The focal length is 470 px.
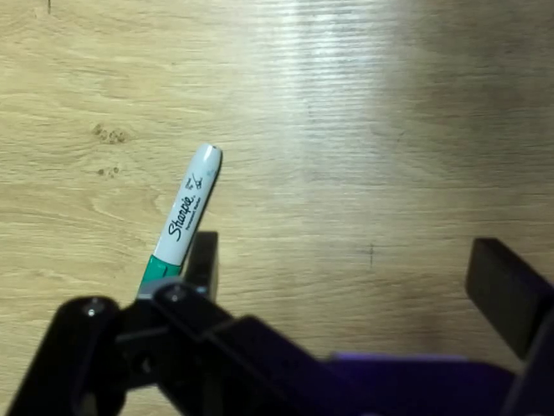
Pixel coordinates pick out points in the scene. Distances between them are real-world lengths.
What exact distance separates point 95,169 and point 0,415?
0.208 metres

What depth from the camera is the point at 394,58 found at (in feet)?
1.015

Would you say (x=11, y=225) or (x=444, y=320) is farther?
(x=11, y=225)

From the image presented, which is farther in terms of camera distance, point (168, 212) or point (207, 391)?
point (168, 212)

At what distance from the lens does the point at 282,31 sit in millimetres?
316

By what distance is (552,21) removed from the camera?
29.8 cm

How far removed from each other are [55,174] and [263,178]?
156 mm

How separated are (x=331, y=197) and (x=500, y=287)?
0.588ft

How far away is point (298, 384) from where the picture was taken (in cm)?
7.9

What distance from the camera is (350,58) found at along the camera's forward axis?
0.312 m

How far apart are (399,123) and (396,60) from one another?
0.040 m

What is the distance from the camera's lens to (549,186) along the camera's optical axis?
0.304 m

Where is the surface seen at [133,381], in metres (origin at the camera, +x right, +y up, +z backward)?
(-0.035, -0.042, -0.113)

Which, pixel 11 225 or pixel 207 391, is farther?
pixel 11 225

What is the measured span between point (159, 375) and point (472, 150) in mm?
258

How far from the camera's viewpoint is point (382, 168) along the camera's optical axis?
314mm

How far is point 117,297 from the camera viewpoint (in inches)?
13.31

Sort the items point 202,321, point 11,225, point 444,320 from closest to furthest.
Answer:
point 202,321, point 444,320, point 11,225

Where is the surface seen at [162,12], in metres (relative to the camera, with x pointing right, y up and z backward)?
(-0.080, 0.137, -0.325)

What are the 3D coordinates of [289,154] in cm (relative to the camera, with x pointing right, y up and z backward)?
(0.8, 3.7, -32.0)

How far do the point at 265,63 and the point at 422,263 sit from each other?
16.9cm

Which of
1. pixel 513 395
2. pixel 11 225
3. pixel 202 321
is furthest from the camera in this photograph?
pixel 11 225

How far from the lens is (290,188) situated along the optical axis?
0.321 m
